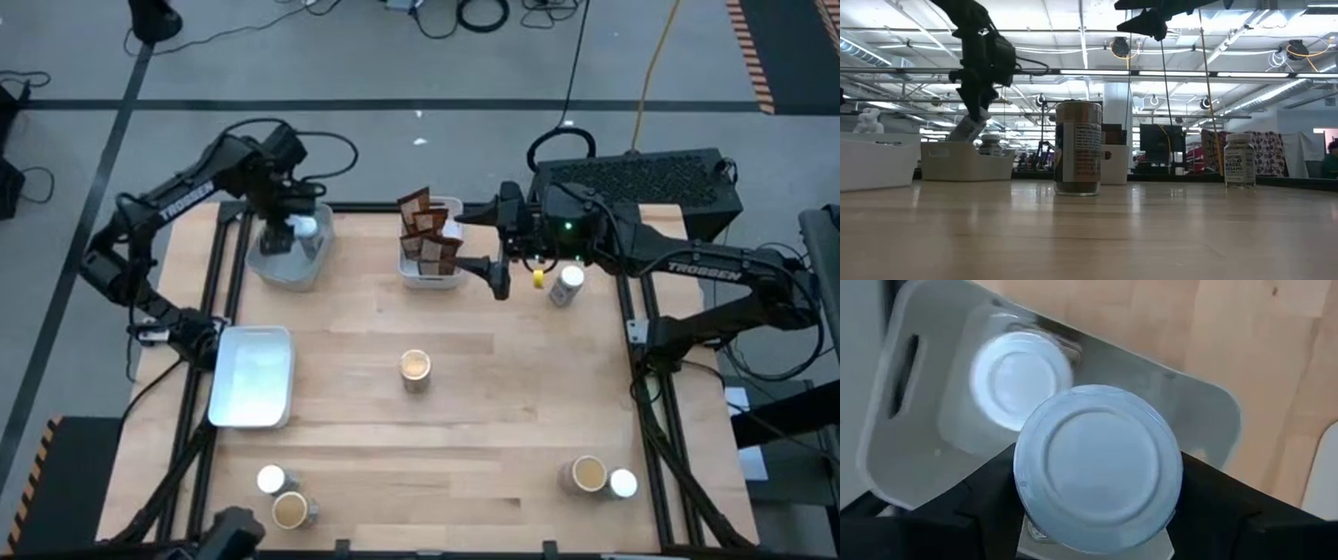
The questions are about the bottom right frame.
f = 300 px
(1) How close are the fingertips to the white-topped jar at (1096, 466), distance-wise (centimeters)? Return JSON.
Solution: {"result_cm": 3.3}
